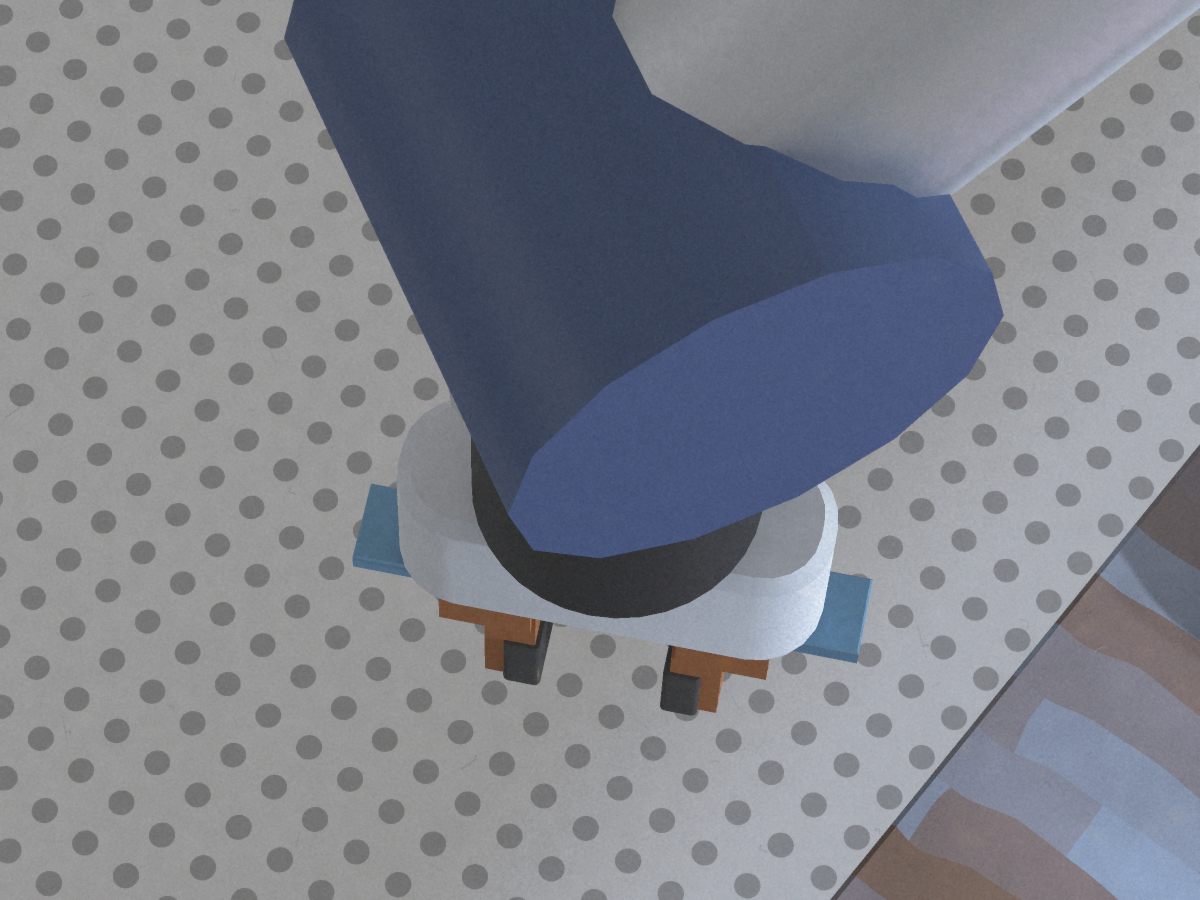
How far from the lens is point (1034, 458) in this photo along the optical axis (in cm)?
232.1

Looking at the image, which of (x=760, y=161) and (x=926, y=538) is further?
(x=926, y=538)

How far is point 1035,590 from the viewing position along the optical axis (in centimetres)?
228.7

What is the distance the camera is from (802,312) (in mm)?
715

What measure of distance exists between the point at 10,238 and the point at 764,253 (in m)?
1.716

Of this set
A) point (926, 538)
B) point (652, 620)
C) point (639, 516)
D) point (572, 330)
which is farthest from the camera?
point (926, 538)

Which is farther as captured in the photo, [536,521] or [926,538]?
[926,538]

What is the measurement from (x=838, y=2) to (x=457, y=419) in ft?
0.754

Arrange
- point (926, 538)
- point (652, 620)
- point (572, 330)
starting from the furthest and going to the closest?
point (926, 538), point (652, 620), point (572, 330)

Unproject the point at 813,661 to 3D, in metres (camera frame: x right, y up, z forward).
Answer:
(0.123, -0.122, 2.269)

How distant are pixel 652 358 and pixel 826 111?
0.055 metres

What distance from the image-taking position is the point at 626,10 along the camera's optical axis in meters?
0.724

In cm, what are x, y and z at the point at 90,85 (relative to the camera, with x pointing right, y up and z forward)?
(-31.4, 22.4, 241.9)

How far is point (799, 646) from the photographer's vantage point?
3.047 feet

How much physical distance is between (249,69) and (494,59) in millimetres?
1713

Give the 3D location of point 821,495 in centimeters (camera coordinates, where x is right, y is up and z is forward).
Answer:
(5.1, -1.0, 89.7)

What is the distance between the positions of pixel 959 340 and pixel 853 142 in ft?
0.207

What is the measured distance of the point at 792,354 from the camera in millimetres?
731

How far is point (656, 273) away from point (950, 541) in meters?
1.606

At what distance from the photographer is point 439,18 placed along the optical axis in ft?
2.415

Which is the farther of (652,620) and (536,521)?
(652,620)

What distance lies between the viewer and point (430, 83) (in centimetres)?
73.7

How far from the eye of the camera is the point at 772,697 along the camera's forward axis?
2260mm
